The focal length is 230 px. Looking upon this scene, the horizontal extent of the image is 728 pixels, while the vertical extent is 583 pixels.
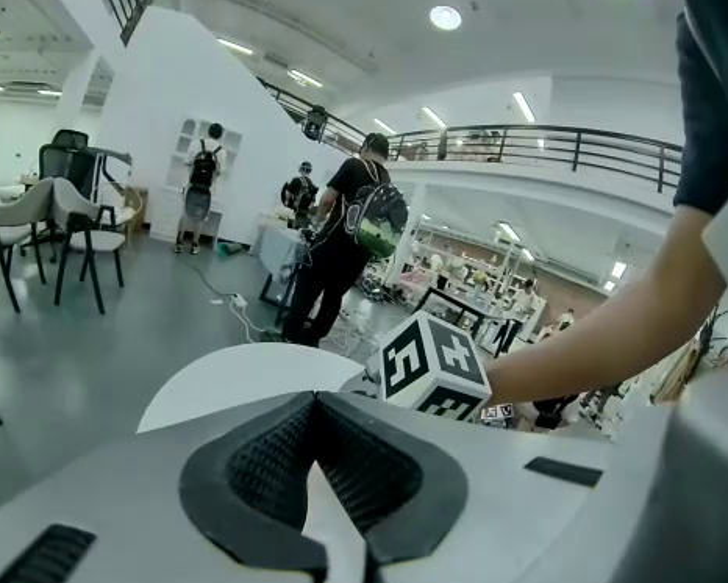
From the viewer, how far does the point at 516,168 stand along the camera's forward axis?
3.696m

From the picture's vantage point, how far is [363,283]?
4.778 m

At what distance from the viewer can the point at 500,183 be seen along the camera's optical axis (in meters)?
4.013

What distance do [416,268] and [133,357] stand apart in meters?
5.371

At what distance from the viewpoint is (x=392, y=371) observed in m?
0.209

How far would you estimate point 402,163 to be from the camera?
5.443m

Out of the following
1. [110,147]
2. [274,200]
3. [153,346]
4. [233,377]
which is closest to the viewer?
[233,377]

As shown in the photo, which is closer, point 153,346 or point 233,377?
point 233,377

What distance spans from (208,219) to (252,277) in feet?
5.200

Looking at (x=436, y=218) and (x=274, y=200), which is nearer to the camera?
(x=274, y=200)

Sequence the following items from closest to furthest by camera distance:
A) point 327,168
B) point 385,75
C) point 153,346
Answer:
point 153,346, point 327,168, point 385,75

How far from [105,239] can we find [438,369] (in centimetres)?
197.0

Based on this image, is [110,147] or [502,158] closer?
[110,147]

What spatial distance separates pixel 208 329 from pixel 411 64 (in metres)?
7.722

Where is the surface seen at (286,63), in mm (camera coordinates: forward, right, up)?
(5737, -2218, 7791)

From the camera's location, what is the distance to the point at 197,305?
167.8cm

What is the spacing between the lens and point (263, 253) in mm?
1976

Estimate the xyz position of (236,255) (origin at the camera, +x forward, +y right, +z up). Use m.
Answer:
(3.445, -2.050, 0.580)

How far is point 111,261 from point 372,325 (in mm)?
3044

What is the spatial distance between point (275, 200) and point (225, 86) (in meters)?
2.262

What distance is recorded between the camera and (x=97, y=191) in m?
1.451

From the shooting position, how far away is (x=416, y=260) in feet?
18.581

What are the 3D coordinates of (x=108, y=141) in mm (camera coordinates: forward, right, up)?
(1882, -3774, 2320)
